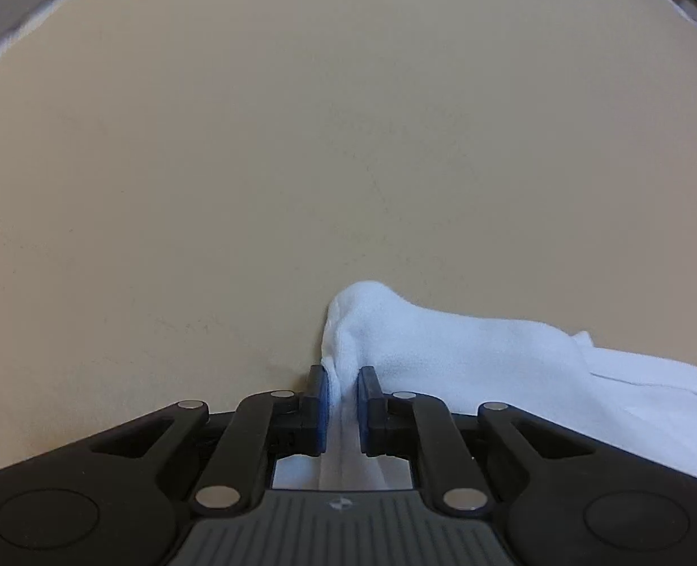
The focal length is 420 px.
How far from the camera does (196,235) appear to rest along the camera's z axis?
7.74 inches

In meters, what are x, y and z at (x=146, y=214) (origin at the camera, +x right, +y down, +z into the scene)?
(-0.104, -0.035, 0.195)

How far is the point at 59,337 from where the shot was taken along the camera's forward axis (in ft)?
0.530

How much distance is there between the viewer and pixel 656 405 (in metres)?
0.174

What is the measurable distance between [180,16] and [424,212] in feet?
0.817

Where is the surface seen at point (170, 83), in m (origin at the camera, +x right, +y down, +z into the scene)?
(-0.116, -0.130, 0.233)

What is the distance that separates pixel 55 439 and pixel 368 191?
0.672 ft

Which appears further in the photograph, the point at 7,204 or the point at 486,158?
the point at 486,158

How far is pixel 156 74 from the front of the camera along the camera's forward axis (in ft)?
0.770

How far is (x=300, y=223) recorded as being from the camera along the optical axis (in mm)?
212

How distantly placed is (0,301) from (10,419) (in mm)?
61

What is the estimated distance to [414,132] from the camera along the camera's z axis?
0.255 m

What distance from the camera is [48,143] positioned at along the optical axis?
19.8 cm

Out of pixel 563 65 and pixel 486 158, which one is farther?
pixel 563 65

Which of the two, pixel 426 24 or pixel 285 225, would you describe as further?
pixel 426 24

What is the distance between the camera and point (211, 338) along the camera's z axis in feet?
0.589

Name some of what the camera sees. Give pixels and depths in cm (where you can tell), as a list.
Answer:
- small white garment [498, 354]
- tan bed sheet [299, 150]: 23.0 cm

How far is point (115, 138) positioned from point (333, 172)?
5.20 inches
